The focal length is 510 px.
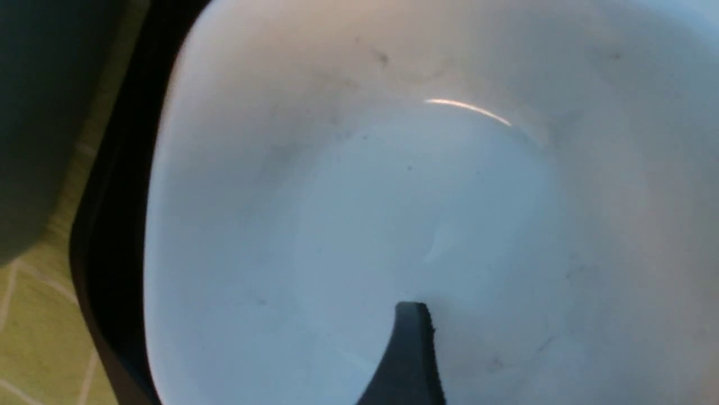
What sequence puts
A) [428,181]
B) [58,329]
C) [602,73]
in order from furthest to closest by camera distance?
[58,329] → [428,181] → [602,73]

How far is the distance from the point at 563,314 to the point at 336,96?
2.94 inches

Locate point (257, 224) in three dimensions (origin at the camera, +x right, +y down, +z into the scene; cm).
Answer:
(-2.5, 0.4, 12.4)

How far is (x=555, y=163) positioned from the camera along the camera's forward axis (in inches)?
4.65

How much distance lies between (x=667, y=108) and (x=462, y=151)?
0.139 ft

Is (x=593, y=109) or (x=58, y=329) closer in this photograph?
(x=593, y=109)

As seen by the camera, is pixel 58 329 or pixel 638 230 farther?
pixel 58 329

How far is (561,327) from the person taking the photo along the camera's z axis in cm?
12.3

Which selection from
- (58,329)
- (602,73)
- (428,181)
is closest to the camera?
(602,73)

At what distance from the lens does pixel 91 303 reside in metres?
0.144

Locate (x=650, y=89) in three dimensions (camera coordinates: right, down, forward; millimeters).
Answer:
(57, -24, 101)

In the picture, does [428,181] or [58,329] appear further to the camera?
[58,329]

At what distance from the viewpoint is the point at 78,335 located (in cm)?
15.9

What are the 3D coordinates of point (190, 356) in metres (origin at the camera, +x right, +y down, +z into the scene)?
(-0.039, 0.033, 0.115)

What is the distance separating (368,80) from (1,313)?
5.62 inches

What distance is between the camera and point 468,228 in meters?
0.125

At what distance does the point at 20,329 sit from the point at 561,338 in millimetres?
164

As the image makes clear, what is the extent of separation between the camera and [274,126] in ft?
0.381

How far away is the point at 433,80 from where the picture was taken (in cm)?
11.7

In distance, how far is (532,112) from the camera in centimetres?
11.5

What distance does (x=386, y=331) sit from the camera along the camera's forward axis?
5.10 inches

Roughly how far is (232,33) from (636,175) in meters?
0.090

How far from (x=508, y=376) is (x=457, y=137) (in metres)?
0.060
